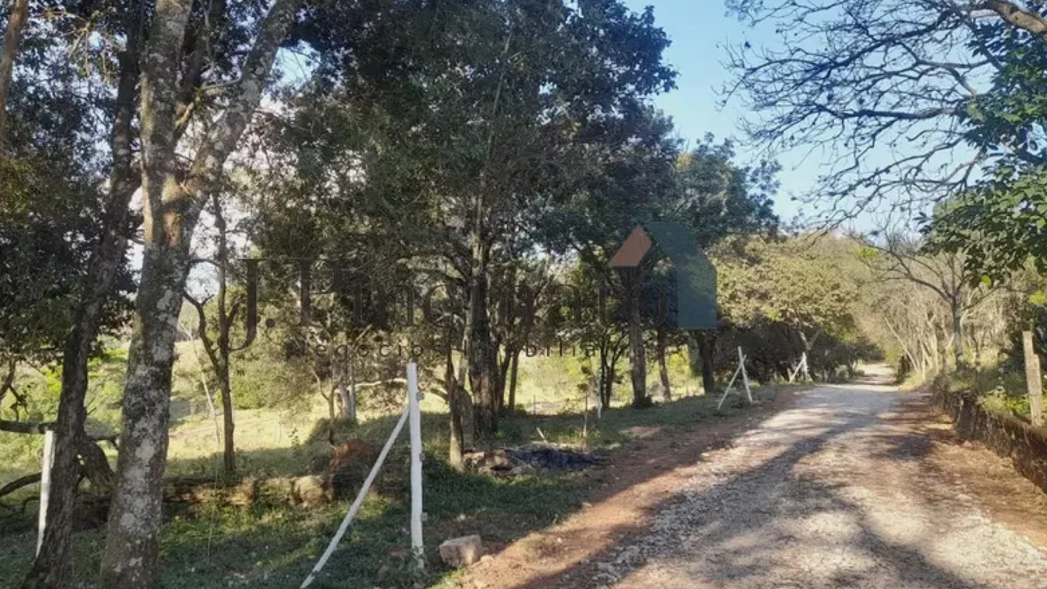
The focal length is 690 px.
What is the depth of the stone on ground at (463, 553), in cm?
590.6
